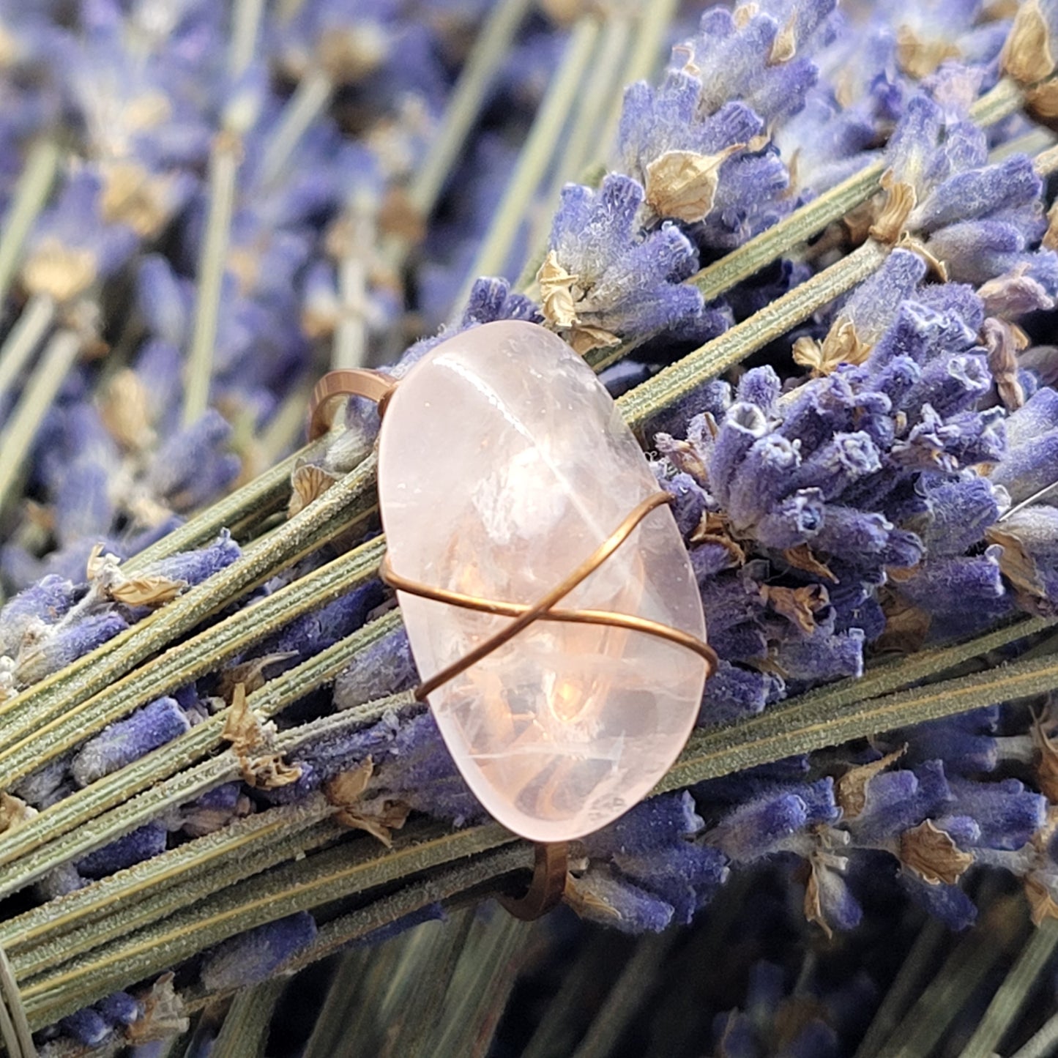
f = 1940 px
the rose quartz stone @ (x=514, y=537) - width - 0.4 inches
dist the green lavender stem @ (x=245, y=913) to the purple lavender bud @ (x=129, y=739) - 0.4 inches
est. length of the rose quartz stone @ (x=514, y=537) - 0.8 inches
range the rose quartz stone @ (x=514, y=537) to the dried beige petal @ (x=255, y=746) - 0.6 inches
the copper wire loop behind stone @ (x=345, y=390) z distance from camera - 3.4 inches
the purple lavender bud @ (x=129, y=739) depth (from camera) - 3.2 inches
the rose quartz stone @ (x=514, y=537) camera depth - 3.0 inches
